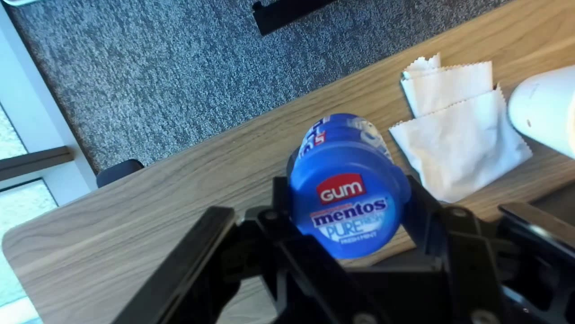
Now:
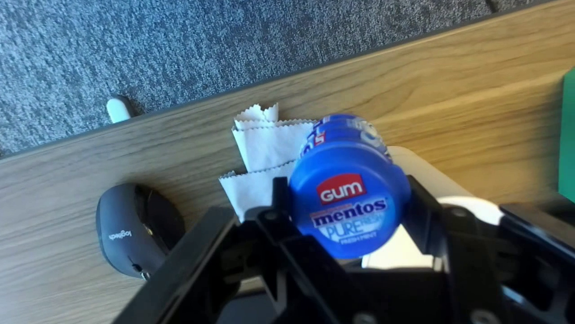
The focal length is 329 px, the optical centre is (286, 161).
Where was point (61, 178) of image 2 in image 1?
[259, 144]
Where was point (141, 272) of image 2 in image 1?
hidden
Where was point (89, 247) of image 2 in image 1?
hidden
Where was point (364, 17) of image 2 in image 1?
hidden
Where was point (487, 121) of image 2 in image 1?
out of view
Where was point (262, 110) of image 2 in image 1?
[426, 60]
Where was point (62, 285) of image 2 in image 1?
hidden
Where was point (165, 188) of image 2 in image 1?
hidden
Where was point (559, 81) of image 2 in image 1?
out of view
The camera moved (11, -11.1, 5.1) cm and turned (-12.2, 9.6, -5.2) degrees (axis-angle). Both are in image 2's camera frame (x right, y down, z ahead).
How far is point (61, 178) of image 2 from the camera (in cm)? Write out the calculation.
In image 1: (259, 144)
Lens distortion: small
Without the rotation = (259, 144) rotated by (12.2, -9.6, 5.2) degrees = (205, 65)
Parallax in x = 205 - 61 = 144 px
Pixels from centre = 205 - 286 = -81 px
Depth = (focal length · move right - pixels from centre · move ahead) / parallax = (329 · 11 - (-81) · 5.1) / 144 = (3619 - (-413.1)) / 144 = 4032.1 / 144 = 28.0 cm
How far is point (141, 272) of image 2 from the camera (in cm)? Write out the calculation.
In image 1: hidden, so can't triangulate
Depth by eye ≈ 28.1 cm
